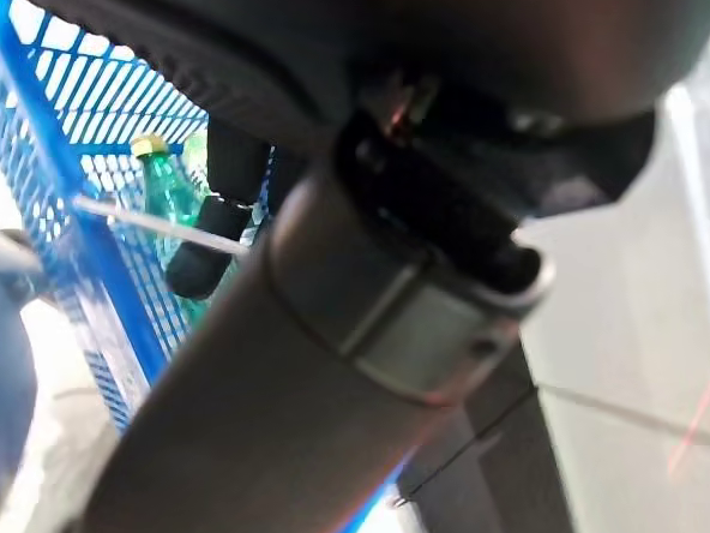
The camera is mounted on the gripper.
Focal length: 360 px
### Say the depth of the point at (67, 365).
42.9 cm.

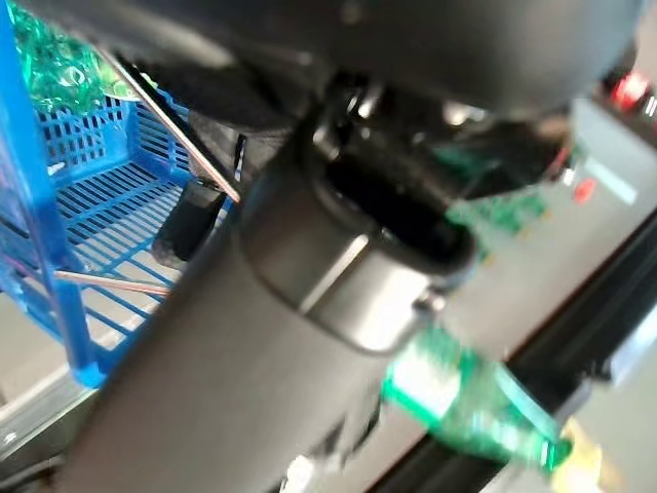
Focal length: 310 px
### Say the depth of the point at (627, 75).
58.9 cm.

